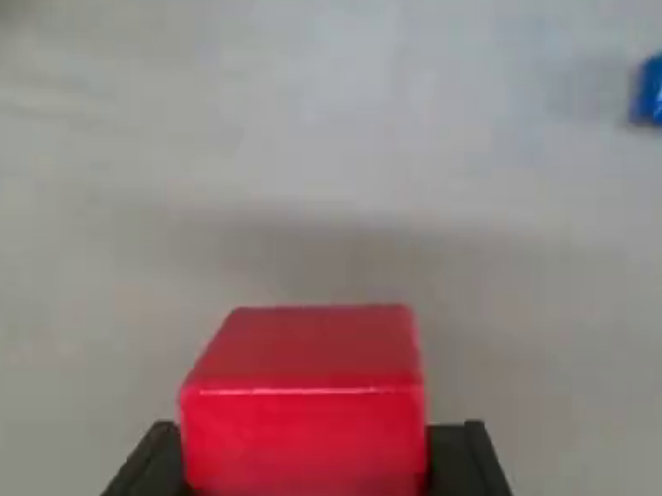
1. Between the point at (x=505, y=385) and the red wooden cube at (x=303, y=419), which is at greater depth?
the point at (x=505, y=385)
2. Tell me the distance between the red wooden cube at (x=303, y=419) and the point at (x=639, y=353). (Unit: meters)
0.279 meters
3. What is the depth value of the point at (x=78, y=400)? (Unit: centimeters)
35.9 centimeters
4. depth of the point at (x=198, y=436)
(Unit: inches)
4.8 inches
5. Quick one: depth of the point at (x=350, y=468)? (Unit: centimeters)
12.0 centimeters
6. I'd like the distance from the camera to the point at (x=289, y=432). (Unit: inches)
4.7 inches
